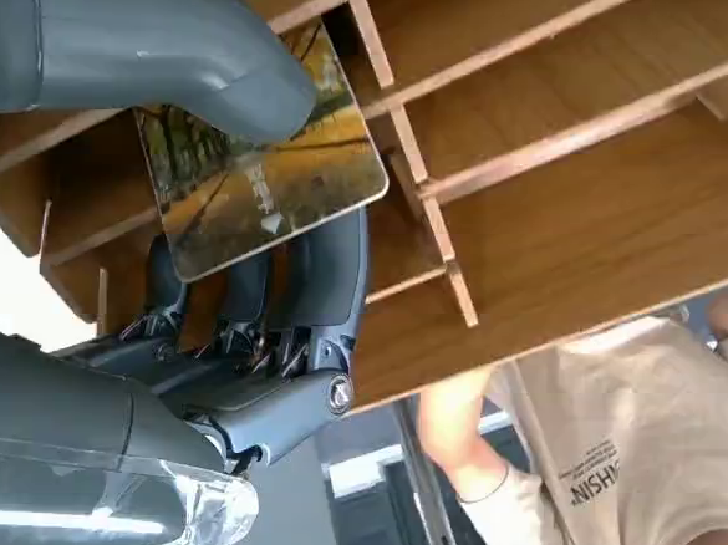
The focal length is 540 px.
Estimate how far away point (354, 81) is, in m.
0.127
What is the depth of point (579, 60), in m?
0.140
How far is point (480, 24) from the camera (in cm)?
12.1
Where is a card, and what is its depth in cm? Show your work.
Position in the image: (265, 176)
Endpoints: (155, 196), (357, 104)
Size in the image = sqrt((357 - 155)^2 + (196 - 104)^2) = 222 px
Physical size: about 5.4 cm
Depth = focal length * physical size / size in the image = 540 * 5.4 / 222 = 13.1 cm
